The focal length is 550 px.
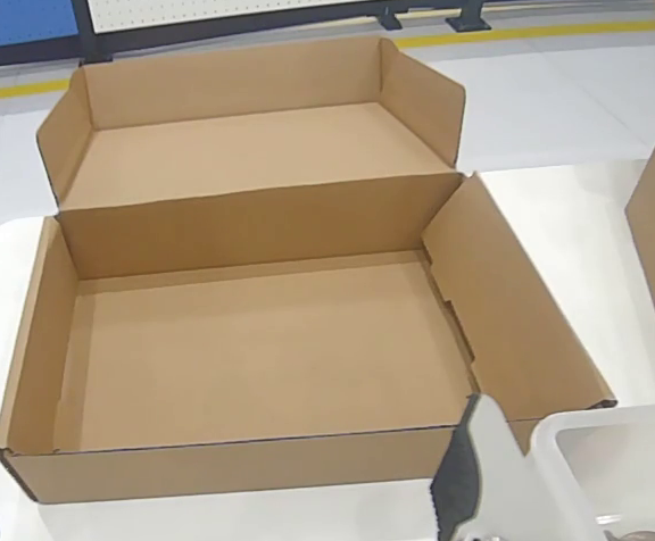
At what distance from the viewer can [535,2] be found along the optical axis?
2.48 m

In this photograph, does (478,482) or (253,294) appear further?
(253,294)

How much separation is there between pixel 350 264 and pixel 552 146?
1.51 metres

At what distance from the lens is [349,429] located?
1.173ft

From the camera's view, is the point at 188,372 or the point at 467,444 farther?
the point at 188,372

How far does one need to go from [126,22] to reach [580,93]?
58.96 inches

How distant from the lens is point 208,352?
389 millimetres

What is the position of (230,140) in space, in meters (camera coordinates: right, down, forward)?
(-0.092, -0.125, 0.545)

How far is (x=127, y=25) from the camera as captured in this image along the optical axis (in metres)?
1.94

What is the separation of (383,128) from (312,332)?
9.31 inches

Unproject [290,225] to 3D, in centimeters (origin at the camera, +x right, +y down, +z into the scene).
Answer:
(-2.9, -3.5, 44.8)

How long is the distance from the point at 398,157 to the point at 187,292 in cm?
21.0

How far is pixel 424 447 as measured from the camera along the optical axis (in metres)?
0.30

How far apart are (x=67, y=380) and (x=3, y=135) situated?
1635 millimetres

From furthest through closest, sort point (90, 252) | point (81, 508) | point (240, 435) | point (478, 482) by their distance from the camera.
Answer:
point (90, 252)
point (240, 435)
point (81, 508)
point (478, 482)

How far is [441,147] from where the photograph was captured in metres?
0.51

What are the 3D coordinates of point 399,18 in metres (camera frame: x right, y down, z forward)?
(0.248, -0.929, 2.346)

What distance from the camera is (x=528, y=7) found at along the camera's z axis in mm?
2541

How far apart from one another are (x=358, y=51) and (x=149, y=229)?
0.32m

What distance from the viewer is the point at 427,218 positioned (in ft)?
1.57

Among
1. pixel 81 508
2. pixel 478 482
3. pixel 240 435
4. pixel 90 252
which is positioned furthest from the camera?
pixel 90 252

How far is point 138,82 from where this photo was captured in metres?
0.56

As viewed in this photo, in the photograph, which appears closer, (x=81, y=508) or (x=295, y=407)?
(x=81, y=508)
